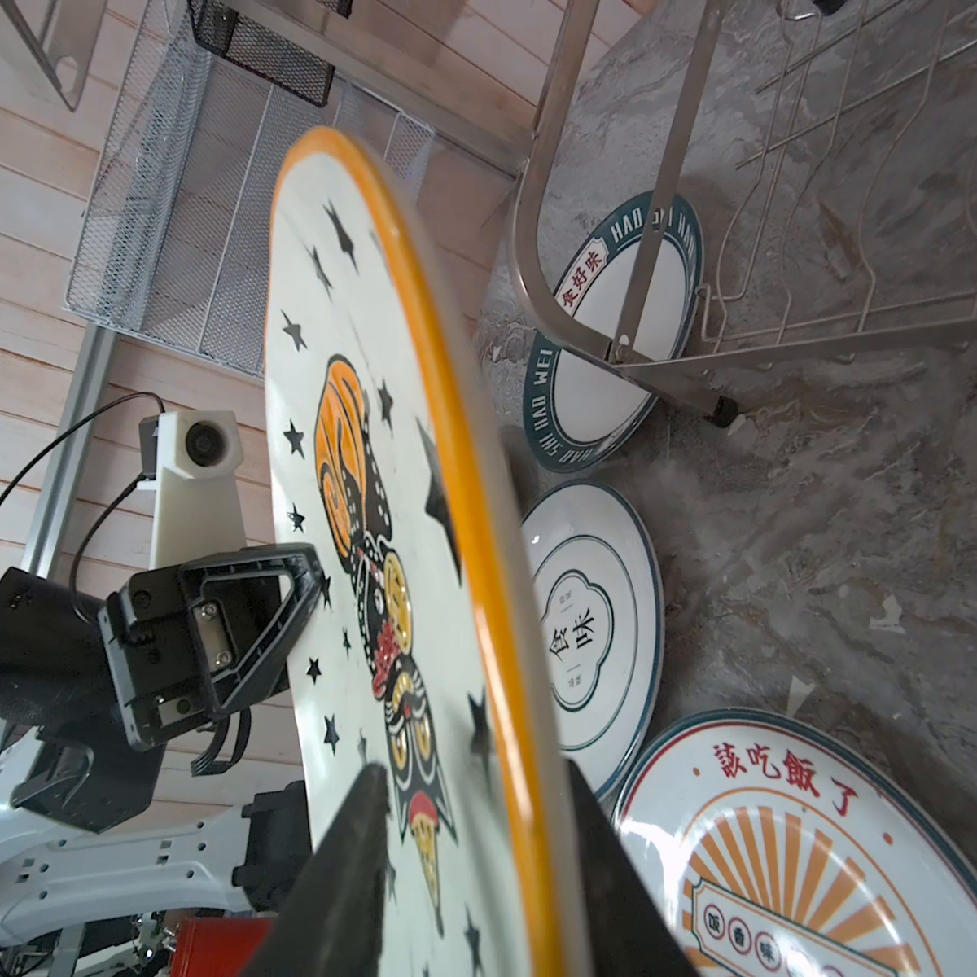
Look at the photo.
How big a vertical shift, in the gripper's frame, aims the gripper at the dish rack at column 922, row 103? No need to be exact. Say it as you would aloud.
up twelve centimetres
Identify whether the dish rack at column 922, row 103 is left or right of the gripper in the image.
right
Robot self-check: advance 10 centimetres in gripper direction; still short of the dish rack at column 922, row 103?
yes
